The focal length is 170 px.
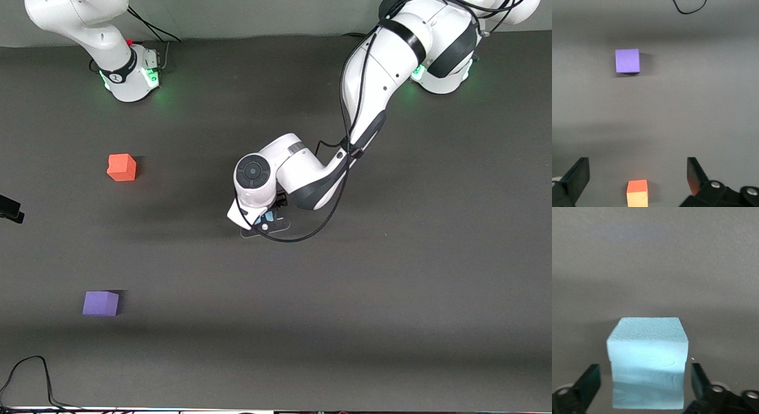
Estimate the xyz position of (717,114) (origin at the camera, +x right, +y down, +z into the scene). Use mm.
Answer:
(196, 33, 536)

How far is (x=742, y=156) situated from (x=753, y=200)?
53.7 cm

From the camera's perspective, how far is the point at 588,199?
55.4cm

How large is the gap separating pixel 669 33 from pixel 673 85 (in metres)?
0.155

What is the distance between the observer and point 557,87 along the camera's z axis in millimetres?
499

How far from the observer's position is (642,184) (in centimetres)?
53.2

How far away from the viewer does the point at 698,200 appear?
87 mm

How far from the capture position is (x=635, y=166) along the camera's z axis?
1.791 feet

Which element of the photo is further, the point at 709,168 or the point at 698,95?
the point at 709,168

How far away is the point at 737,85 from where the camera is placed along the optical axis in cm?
52.7

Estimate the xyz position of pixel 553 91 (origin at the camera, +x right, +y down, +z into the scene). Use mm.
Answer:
(-317, -37, 500)

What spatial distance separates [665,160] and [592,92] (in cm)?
31.9

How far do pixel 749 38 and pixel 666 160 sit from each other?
17.95 inches

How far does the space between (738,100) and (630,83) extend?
1.119 ft

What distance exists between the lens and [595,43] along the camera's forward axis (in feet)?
1.603

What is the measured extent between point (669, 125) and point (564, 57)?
0.387 metres

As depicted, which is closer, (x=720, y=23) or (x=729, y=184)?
(x=720, y=23)

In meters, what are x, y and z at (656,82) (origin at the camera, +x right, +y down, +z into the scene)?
(0.003, -0.064, 0.513)

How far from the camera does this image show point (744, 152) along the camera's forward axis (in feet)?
1.829

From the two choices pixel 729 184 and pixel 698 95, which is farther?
pixel 729 184

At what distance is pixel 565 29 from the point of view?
1.571 feet
